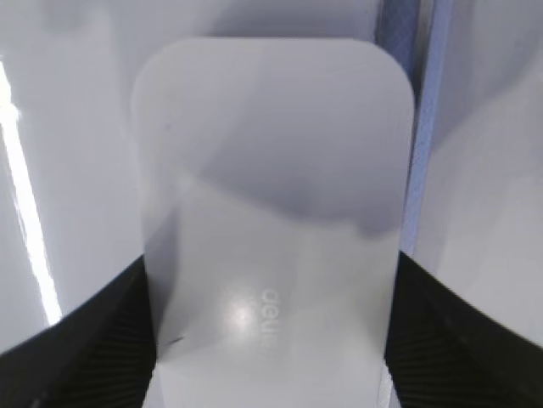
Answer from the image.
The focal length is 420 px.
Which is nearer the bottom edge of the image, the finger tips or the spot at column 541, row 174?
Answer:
the finger tips
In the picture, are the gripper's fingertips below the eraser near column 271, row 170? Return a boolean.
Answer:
true
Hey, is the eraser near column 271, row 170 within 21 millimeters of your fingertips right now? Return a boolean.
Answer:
false
